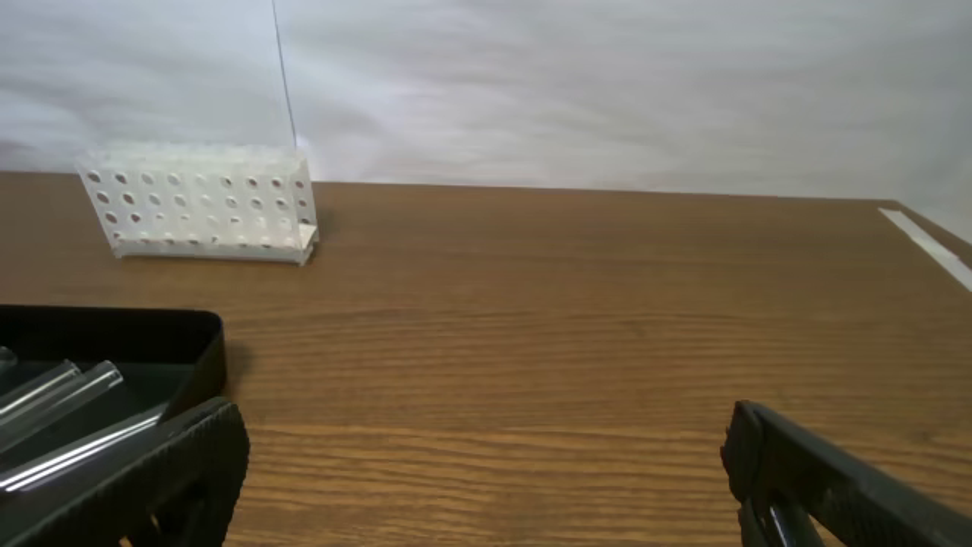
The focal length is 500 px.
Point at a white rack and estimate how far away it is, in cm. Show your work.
Location: (193, 199)
Edges: (195, 256), (199, 146)
Size in pixels = √((199 − 195)² + (256 − 146)²) = 110 px
True size ≈ 9.9 cm
Depth = focal length × true size ÷ size in pixels = 500 × 9.9 ÷ 110 = 45.0 cm
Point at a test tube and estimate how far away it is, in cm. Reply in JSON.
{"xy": [102, 377], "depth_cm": 32.0}
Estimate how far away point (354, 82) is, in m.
0.55
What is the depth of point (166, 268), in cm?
44.4
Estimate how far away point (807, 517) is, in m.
0.07
